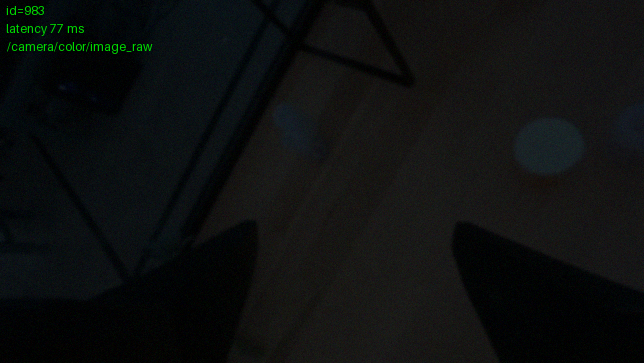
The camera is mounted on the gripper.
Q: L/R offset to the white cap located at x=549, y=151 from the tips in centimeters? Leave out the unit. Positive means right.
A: +16.2
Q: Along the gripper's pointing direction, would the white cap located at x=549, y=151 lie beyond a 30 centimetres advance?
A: No
